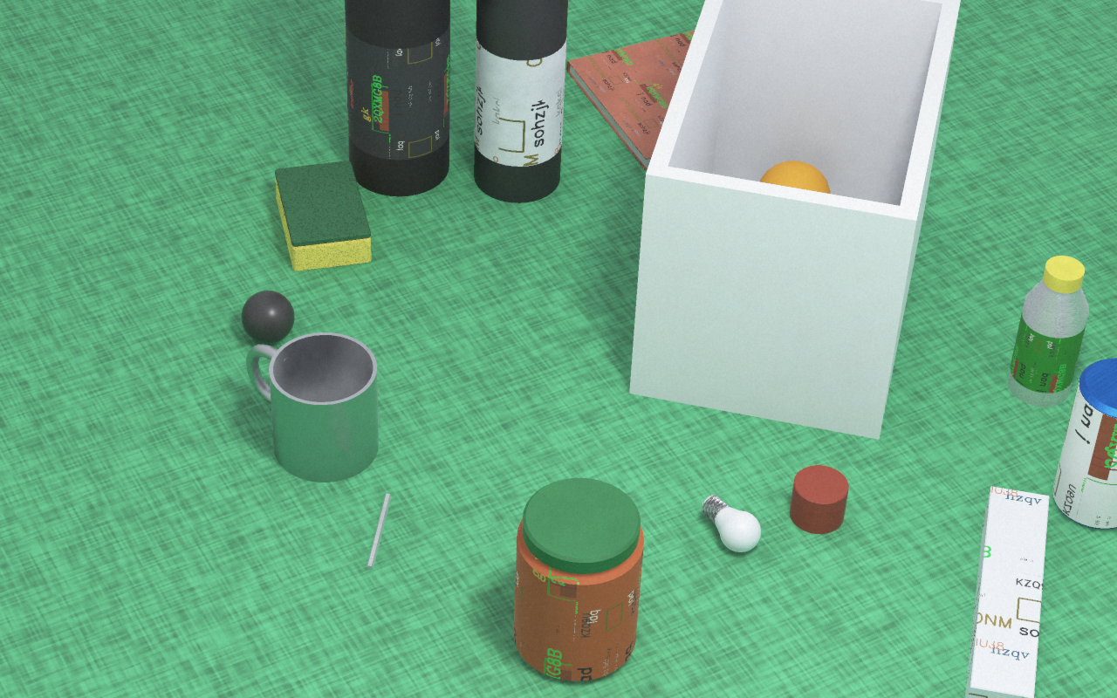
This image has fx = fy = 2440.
distance camera to the point at column 694, row 280 (centimeters): 185
the cylinder @ column 818, row 499 z-depth (centimeters): 181
the sponge @ column 323, row 215 distance from viewpoint (centimeters): 204
Distance (the point at column 833, row 406, the point at column 990, row 167) (centimeters): 39
the cylinder @ column 818, row 499 to the jar @ column 578, row 579 dist (centimeters): 25
